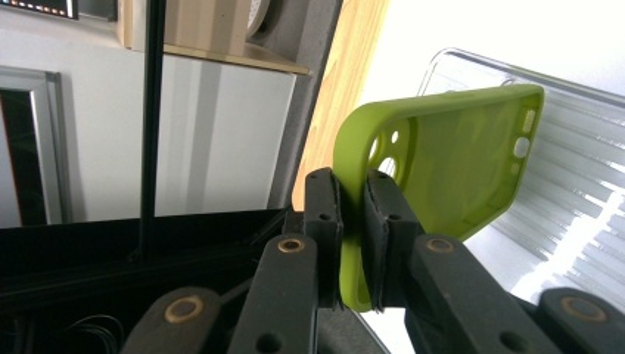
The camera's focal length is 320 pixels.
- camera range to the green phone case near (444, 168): 14.5 cm
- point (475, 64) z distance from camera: 22.4 cm
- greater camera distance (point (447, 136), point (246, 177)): point (246, 177)
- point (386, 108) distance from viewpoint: 9.4 cm
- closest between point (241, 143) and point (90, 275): point (90, 275)
